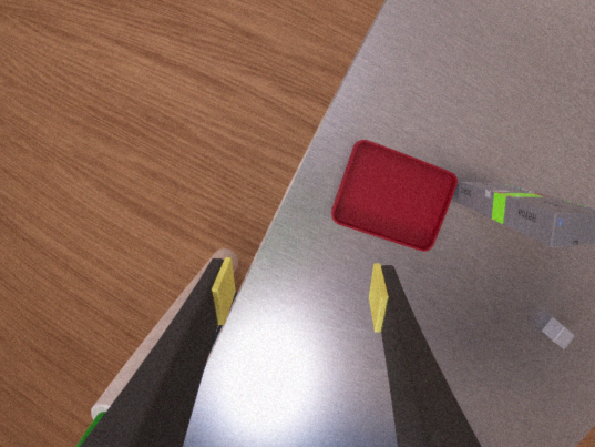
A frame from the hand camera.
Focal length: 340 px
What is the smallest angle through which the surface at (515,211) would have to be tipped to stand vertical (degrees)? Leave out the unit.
0

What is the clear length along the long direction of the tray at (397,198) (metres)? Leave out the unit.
0.104

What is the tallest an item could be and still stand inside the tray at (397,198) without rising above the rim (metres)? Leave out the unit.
0.010

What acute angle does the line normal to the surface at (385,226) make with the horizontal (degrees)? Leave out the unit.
90

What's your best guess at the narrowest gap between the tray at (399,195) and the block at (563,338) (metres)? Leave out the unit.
0.226

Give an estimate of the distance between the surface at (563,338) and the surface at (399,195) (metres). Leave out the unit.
0.299

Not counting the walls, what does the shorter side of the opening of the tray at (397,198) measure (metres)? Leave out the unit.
0.079

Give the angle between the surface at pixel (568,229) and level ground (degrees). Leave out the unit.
0

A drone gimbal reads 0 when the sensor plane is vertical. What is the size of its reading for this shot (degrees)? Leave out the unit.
76

